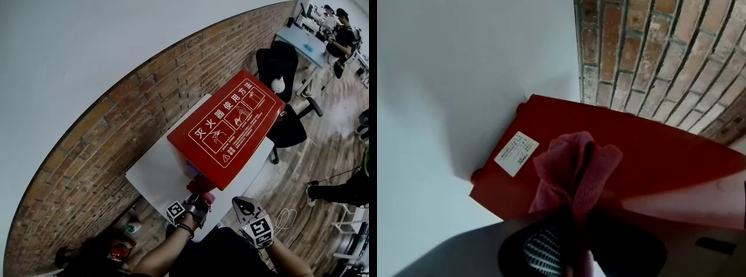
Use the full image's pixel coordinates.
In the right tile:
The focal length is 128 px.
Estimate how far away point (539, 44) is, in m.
0.20
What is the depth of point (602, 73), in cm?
39.7
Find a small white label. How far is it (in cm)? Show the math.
Position in the image: (516, 151)
Edges: (503, 169), (529, 136)
Size in the image = √((529 - 503)² + (169 - 136)²) = 42 px
Physical size ≈ 5.0 cm
Distance from the camera = focal length · physical size / size in the image = 128 · 5.0 / 42 = 15.2 cm
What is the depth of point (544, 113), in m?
0.18
